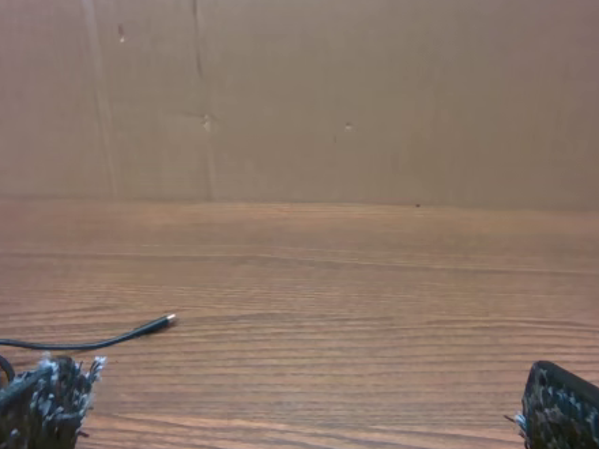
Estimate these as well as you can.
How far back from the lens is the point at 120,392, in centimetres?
Roughly 32.8 cm from the viewpoint.
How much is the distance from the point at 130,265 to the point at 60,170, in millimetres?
That's roughly 256 mm.
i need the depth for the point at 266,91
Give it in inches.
It's roughly 22.5 in from the lens.
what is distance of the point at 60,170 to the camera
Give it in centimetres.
Looks like 64.3 cm.
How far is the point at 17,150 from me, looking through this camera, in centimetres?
63.4 cm.
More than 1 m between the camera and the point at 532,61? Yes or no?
No.
